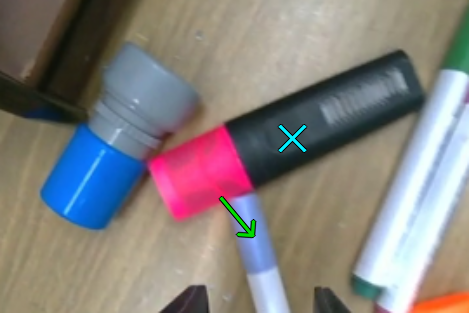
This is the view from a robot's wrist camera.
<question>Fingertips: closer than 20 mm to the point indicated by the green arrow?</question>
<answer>no</answer>
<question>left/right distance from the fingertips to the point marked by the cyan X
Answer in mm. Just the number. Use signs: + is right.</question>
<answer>11</answer>
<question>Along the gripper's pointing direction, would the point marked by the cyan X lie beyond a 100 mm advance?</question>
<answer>no</answer>
